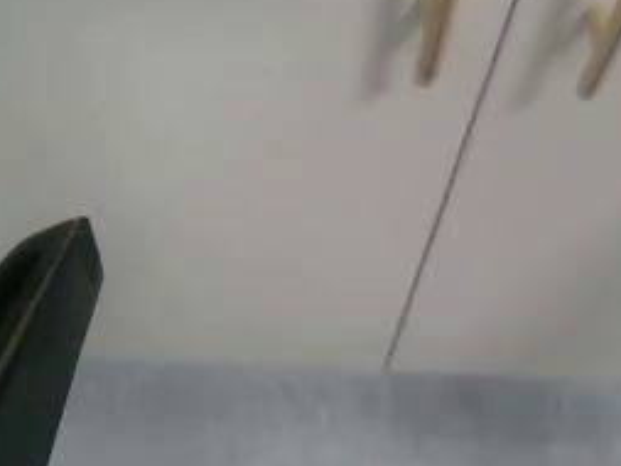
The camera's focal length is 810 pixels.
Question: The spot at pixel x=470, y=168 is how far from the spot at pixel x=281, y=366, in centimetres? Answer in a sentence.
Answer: The distance from the spot at pixel x=281, y=366 to the spot at pixel x=470, y=168 is 35.1 cm.

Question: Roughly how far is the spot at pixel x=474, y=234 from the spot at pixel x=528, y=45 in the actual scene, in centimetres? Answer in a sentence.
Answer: The spot at pixel x=474, y=234 and the spot at pixel x=528, y=45 sit about 18.5 cm from each other.

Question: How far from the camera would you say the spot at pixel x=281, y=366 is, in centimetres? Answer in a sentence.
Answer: The spot at pixel x=281, y=366 is at a depth of 77.7 cm.

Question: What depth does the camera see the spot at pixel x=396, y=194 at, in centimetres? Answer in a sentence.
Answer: In camera coordinates, the spot at pixel x=396, y=194 has a depth of 52.9 cm.

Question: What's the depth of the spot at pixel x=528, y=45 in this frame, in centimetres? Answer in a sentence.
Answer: From the viewpoint of this photo, the spot at pixel x=528, y=45 is 41.2 cm away.

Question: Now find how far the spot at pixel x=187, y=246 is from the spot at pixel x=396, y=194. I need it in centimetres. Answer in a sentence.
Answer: Measured point to point, the spot at pixel x=396, y=194 and the spot at pixel x=187, y=246 are 16.5 cm apart.

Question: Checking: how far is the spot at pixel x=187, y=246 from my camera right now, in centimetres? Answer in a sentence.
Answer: The spot at pixel x=187, y=246 is at a depth of 59.2 cm.

